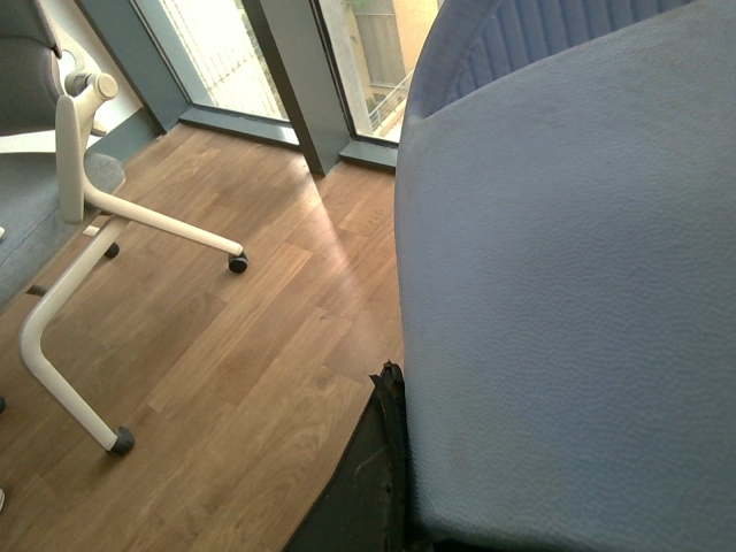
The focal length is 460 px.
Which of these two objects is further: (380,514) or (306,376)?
(306,376)

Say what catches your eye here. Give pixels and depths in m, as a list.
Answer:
- pale blue slipper (564, 299): 0.065 m

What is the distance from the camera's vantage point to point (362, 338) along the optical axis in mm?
949

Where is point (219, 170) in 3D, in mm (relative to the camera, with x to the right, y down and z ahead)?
(-481, -363, 1484)

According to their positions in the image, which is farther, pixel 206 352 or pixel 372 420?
pixel 206 352

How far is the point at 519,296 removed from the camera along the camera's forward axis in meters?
0.067

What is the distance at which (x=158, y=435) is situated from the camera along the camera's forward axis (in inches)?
35.82

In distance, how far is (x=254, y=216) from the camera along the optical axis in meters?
1.290

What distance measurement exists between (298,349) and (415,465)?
3.007ft

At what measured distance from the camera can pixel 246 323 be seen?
3.419 ft

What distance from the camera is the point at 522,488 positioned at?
6.2 centimetres

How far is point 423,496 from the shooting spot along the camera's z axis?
0.067 metres

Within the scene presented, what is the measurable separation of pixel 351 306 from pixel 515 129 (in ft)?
3.103

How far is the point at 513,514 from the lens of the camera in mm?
62

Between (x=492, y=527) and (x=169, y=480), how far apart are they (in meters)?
0.933

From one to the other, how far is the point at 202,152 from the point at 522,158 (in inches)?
66.04

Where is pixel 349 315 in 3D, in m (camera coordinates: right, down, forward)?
(-0.040, 0.072, 0.998)

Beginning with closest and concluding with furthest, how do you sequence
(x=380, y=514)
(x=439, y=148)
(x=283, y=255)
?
(x=380, y=514)
(x=439, y=148)
(x=283, y=255)
